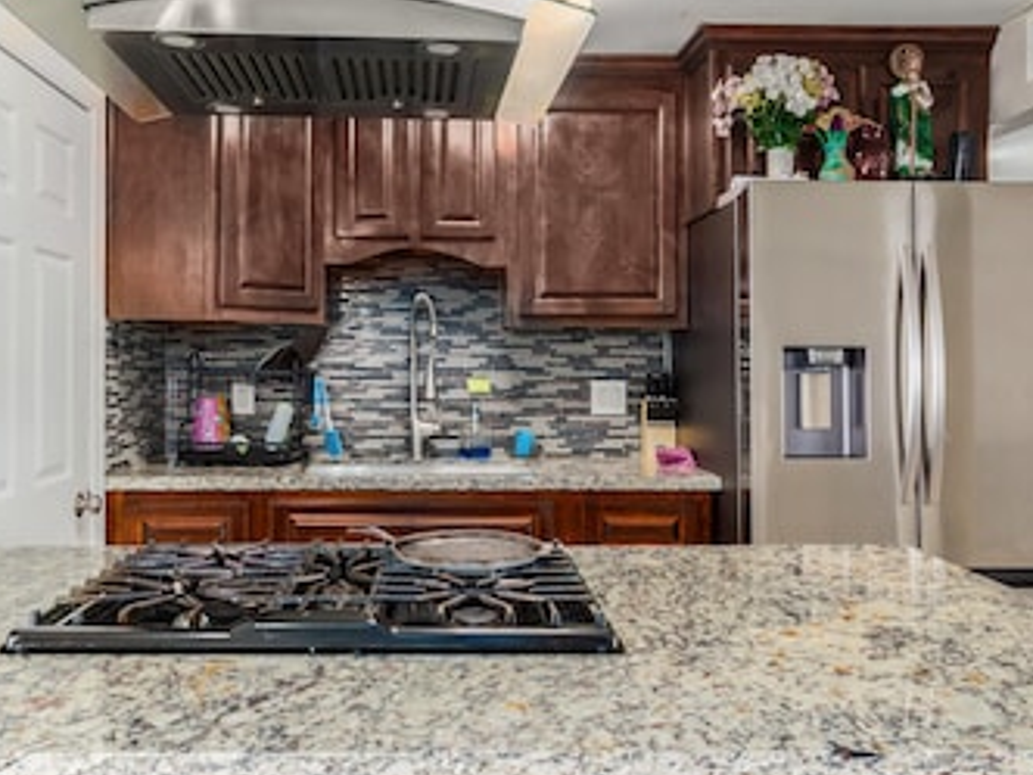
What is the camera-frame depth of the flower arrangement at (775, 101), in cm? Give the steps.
Edge pixels: (710, 99), (839, 99)
Real size parallel to the image plane: about 39.2 cm
Apparent size = 839 - 710 = 129 px
Focal length: about 1020 px
Depth = focal length * real size / apparent size = 1020 * 39.2 / 129 = 310.0 cm
